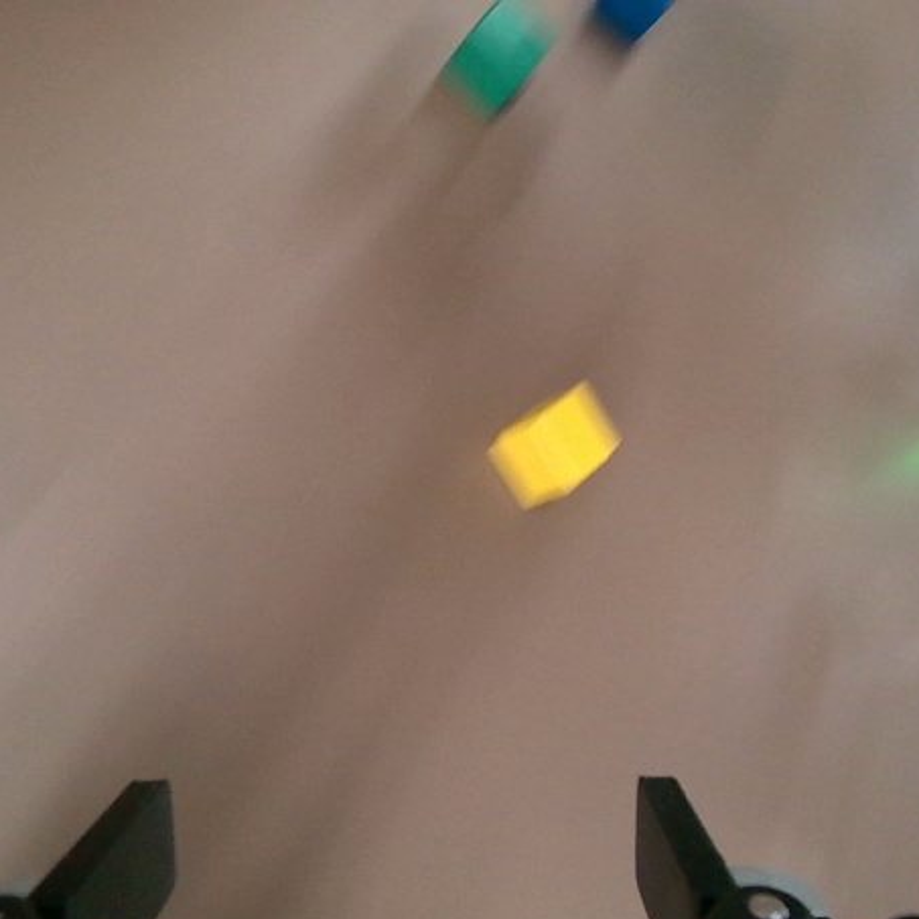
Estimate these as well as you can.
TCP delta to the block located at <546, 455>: 66 mm right, 58 mm up, 332 mm forward
